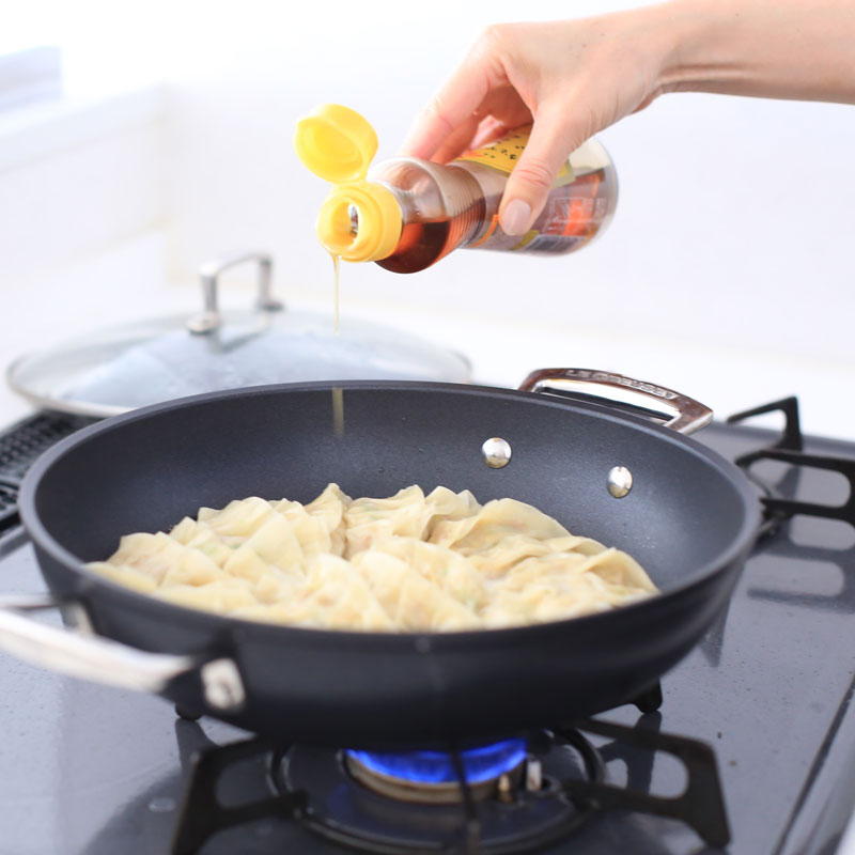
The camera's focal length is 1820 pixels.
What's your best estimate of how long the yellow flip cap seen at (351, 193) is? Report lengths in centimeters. I'd say 6.9 cm.
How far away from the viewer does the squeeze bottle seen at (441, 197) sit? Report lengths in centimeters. Roughly 80.4 cm.
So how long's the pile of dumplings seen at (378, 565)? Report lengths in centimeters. Estimated 22.6 cm.
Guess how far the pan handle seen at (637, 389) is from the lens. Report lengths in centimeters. I'd estimate 81.3 cm.
